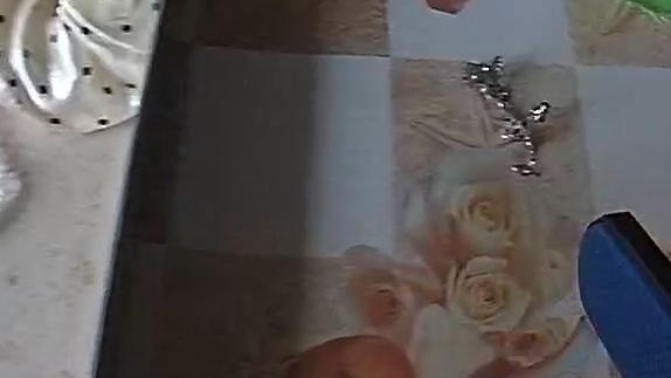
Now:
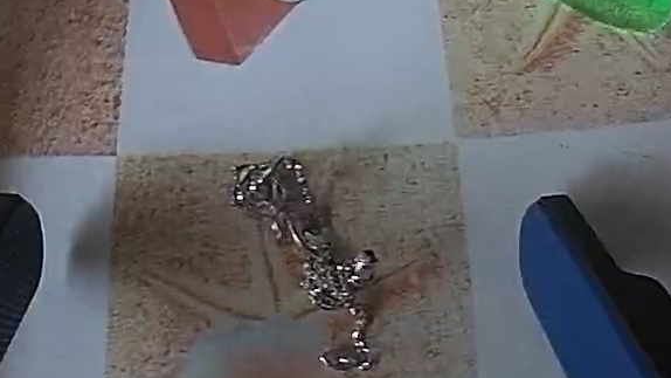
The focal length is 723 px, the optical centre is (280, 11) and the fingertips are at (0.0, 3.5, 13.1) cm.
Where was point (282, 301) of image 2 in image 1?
[489, 137]
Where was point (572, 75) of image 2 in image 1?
[633, 38]
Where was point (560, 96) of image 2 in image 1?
[627, 48]
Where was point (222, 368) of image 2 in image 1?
[460, 173]
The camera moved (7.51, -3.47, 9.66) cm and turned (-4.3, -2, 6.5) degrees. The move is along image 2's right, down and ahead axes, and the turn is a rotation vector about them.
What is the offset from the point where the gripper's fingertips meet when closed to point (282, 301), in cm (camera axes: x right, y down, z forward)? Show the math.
In image 1: (489, 137)
Lens distortion: noticeable, but triangulation still works here
With the camera's turn undone = (489, 137) rotated by (4.3, 2, -6.5) degrees = (525, 57)
Shift in y = 57 − 301 = -244 px
Pixels from centre = 57 − 11 = 46 px
Depth = (focal length × move down − pixels from centre × move ahead) ÷ shift = (723 × (-3.47) − 46 × 9.66) ÷ (-244) = (-2508.81 − 444.36) ÷ (-244) = -2953.17 ÷ (-244) = 12.1 cm
Right of the camera ≈ 0.0 cm
Down from the camera ≈ 5.1 cm
From the fingertips = (right, down, depth) − fingertips = (0.0, 5.1, 12.1) − (0.0, 3.5, 13.1) = (0.0, 1.6, -1.0) cm
Between the fingers? maybe
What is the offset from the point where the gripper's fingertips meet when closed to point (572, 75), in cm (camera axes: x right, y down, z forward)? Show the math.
In image 1: (633, 38)
Lens distortion: noticeable, but triangulation still works here
With the camera's turn undone = (633, 38) rotated by (4.3, 2, -6.5) degrees = (663, -59)
Shift in y = -59 − 75 = -134 px
Pixels from centre = -59 − 11 = -70 px
Depth = (focal length × move down − pixels from centre × move ahead) ÷ shift = (723 × (-3.47) − (-70) × 9.66) ÷ (-134) = (-2508.81 − (-676.2)) ÷ (-134) = -1832.61 ÷ (-134) = 13.7 cm
Right of the camera ≈ 5.9 cm
Down from the camera ≈ 1.3 cm
From the fingertips = (right, down, depth) − fingertips = (5.9, 1.3, 13.7) − (0.0, 3.5, 13.1) = (5.9, -2.2, 0.6) cm
Between the fingers? no
